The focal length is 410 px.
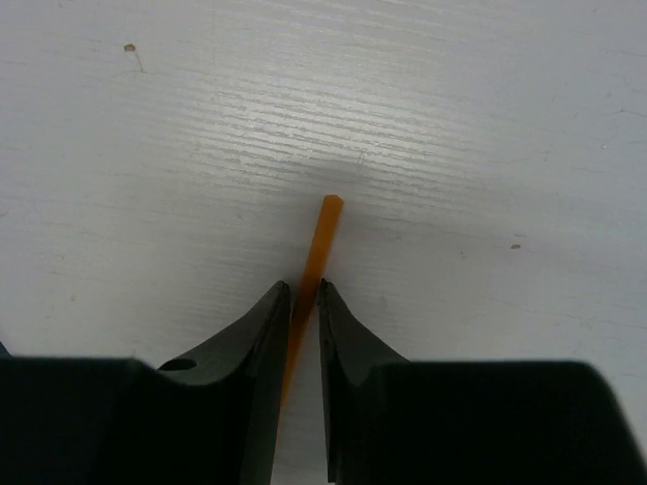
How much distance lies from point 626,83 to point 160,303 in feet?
0.604

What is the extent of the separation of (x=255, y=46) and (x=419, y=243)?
0.293ft

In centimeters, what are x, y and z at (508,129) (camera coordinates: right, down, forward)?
(6.5, -4.0, 14.3)

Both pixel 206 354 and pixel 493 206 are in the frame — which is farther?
pixel 493 206

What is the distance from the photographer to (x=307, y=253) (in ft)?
0.487

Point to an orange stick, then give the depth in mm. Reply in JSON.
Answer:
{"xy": [318, 240], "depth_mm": 147}

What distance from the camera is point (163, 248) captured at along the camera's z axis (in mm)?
148

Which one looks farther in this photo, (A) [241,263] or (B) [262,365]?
(A) [241,263]

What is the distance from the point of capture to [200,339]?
153mm

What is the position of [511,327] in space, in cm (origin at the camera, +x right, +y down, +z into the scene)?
(7.1, 3.2, 15.3)

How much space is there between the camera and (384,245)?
0.486ft

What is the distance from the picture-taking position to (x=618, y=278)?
0.494 feet

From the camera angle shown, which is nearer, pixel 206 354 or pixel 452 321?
pixel 206 354

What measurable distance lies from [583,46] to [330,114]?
0.090 m

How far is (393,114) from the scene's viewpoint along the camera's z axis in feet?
0.465

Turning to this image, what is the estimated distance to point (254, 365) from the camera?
76 mm

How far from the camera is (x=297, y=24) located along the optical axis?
0.137 m

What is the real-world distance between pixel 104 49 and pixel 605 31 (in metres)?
0.171
